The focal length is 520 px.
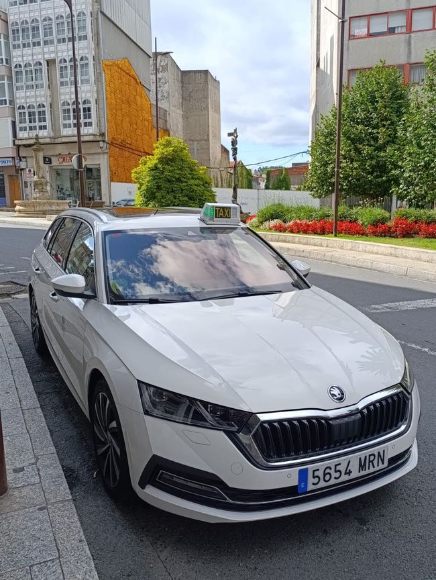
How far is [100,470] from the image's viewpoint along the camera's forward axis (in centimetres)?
305

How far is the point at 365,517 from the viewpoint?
9.02 feet

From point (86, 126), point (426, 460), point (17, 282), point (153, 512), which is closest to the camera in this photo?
point (153, 512)

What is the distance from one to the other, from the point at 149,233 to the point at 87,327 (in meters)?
1.01

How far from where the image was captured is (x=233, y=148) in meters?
27.9

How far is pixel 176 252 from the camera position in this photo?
3854 mm

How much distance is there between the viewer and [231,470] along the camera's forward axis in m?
2.31

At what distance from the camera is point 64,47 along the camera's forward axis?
1743 inches

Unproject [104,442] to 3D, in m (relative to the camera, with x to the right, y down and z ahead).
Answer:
(-0.65, 0.87, 2.99)

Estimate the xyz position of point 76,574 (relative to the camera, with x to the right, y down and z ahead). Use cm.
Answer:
(-63, 126, 231)

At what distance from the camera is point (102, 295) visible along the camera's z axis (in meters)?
3.38

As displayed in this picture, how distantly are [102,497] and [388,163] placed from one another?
21.0 m

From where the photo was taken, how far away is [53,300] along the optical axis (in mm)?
4281

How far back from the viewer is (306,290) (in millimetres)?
3916

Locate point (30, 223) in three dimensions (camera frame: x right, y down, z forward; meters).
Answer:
(-9.64, -3.43, 26.84)

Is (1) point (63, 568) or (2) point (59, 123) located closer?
(1) point (63, 568)

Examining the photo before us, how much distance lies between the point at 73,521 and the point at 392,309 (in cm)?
629

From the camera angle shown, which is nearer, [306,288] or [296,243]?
[306,288]

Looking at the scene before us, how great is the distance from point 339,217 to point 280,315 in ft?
56.6

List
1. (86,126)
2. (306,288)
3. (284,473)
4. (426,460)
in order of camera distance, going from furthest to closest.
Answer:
(86,126), (306,288), (426,460), (284,473)

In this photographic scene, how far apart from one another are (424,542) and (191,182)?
2364 centimetres

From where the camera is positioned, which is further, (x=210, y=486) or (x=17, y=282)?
(x=17, y=282)

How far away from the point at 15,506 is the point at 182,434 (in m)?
1.13
